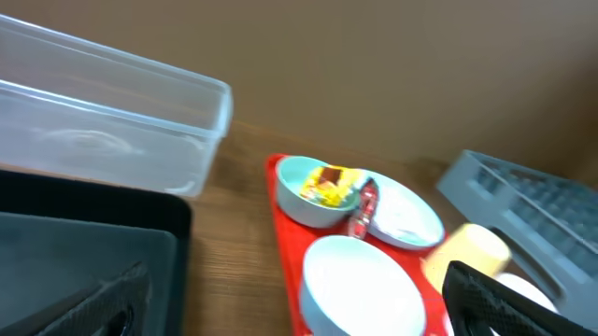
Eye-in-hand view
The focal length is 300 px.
In this image, the depth of the tub at column 111, row 121 is roughly 29 centimetres.
The camera is separated from the point at column 511, row 225 by 53 centimetres.
Going straight from the tub at column 111, row 121 to the point at column 83, row 166 covers 7 centimetres.
Relative to the camera, the point at column 83, row 166 sits at a depth of 32 centimetres.
Of the point at column 21, row 128 and the point at column 413, row 252, the one in front from the camera's view is the point at column 21, row 128.
Relative to the camera, the point at column 237, row 203 sits at a depth of 39 centimetres.
Of the point at column 356, row 306 and the point at column 218, row 41, nearest the camera position is the point at column 356, row 306.
